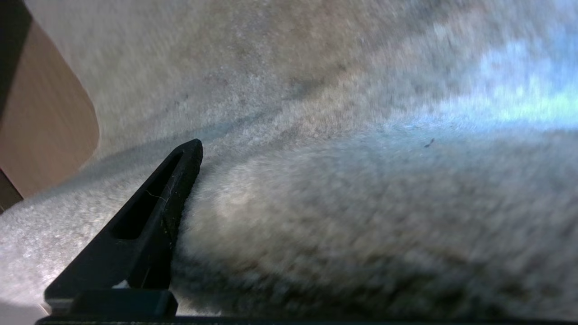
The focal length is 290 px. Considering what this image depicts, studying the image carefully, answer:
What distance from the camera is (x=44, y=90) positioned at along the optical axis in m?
0.239

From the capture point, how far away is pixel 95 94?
0.205 meters

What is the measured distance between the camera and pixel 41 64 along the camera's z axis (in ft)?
0.755

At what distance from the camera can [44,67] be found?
9.02 inches

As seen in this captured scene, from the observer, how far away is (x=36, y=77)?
0.777 feet

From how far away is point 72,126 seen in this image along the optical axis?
241 millimetres

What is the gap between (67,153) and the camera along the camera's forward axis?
26.1cm

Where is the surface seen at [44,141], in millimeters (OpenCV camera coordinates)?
(-232, -22, 269)

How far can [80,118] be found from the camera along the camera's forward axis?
0.761 feet

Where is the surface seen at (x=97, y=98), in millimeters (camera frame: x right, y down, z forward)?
(-139, -47, 205)

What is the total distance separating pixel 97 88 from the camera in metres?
0.206
